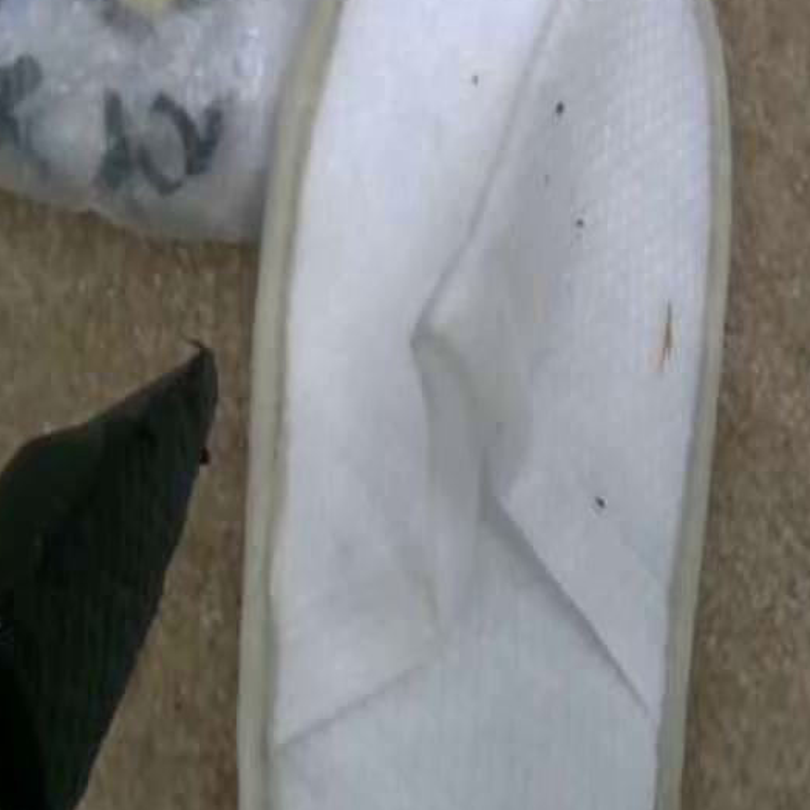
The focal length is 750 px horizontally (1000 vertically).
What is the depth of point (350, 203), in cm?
16.2
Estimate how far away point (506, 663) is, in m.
0.15
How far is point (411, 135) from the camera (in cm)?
16.6
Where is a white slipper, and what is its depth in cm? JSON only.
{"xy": [523, 498], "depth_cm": 15.4}
